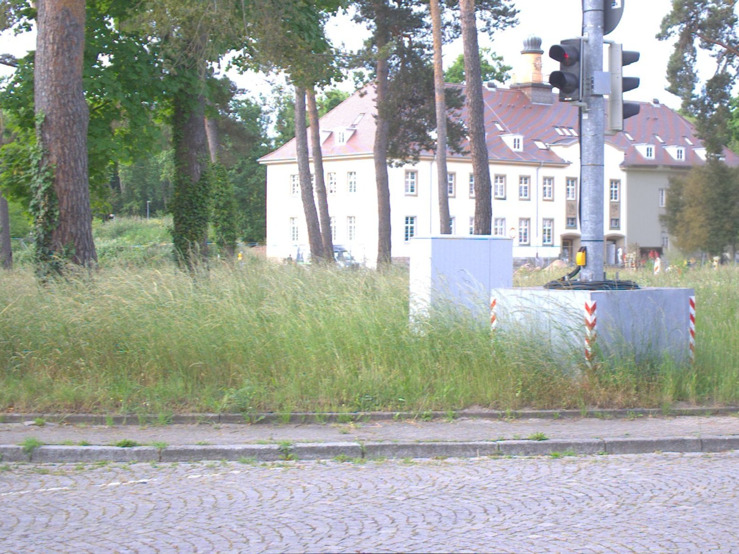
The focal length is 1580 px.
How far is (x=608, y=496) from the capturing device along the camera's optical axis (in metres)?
10.1

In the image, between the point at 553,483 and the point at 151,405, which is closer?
the point at 553,483

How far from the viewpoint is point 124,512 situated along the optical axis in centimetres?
956

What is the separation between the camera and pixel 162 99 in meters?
25.2

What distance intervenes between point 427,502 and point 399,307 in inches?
204

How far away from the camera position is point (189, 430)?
44.1ft

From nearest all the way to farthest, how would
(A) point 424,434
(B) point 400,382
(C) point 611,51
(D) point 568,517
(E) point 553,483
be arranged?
1. (D) point 568,517
2. (E) point 553,483
3. (A) point 424,434
4. (B) point 400,382
5. (C) point 611,51

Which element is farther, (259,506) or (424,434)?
(424,434)

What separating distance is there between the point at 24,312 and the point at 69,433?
240cm

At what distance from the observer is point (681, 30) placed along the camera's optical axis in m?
77.5

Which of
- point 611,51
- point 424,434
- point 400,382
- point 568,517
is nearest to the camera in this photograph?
point 568,517

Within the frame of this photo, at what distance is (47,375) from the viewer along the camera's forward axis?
14.3m

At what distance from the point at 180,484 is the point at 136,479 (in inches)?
16.3

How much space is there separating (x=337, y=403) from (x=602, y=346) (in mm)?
2490

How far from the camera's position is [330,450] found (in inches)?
486

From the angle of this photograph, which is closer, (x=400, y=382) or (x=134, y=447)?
(x=134, y=447)

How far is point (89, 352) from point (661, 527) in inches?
272

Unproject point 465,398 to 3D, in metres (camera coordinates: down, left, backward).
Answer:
(1.07, -0.86, -14.10)

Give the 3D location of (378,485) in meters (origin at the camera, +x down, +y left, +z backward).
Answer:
(1.39, -0.06, -10.60)

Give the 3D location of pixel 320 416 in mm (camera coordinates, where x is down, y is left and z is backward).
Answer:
(1209, 426, -13791)

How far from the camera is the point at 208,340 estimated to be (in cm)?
1434

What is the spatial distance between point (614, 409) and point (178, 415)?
386 centimetres

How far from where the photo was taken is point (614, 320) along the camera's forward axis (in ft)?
47.6
